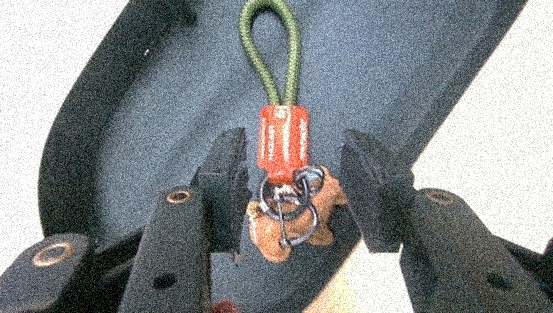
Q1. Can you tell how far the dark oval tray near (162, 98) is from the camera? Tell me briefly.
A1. Approximately 0.165 m.

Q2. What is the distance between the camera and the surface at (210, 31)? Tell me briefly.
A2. About 0.164 m from the camera.

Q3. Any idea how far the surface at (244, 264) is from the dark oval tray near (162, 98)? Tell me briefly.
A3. Somewhere around 0.106 m.

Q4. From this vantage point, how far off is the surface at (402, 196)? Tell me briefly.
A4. I'd estimate 0.078 m.

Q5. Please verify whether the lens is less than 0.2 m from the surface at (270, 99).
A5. Yep

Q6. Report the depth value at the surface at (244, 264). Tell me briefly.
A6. 0.155 m.

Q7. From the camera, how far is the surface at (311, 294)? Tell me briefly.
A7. The surface at (311, 294) sits about 0.148 m away.

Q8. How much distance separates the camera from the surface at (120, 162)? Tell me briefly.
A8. About 0.166 m from the camera.

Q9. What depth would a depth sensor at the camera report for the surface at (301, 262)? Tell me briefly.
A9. It's 0.151 m away.

